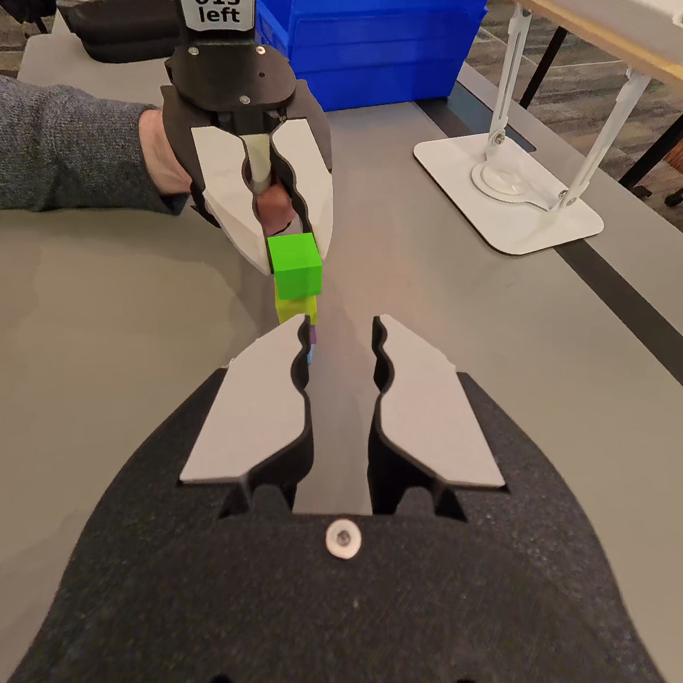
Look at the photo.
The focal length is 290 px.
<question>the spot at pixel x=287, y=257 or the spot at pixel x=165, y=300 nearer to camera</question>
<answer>the spot at pixel x=287, y=257</answer>
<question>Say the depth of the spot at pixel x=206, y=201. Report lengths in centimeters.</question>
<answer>roughly 16.4 centimeters</answer>
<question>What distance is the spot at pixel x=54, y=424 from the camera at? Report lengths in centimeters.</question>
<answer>roughly 20.3 centimeters</answer>
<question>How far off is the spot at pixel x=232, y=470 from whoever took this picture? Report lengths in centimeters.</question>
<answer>roughly 6.4 centimeters</answer>
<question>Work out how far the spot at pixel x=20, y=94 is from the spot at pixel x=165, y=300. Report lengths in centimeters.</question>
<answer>roughly 20.9 centimeters</answer>
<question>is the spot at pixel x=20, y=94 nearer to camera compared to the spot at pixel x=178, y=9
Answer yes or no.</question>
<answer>no</answer>
